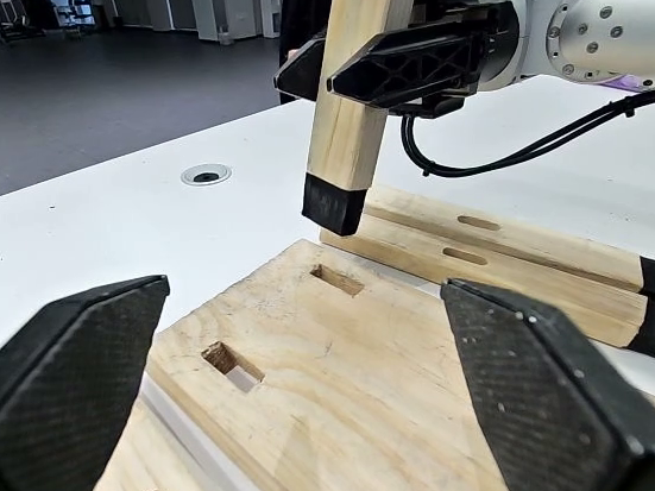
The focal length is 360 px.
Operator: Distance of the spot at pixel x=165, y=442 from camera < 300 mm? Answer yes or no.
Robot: Yes.
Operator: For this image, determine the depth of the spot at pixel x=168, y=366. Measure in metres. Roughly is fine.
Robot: 0.19 m.
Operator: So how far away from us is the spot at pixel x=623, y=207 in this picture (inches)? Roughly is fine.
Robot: 15 in.
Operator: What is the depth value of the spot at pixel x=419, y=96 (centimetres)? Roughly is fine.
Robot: 19 cm.
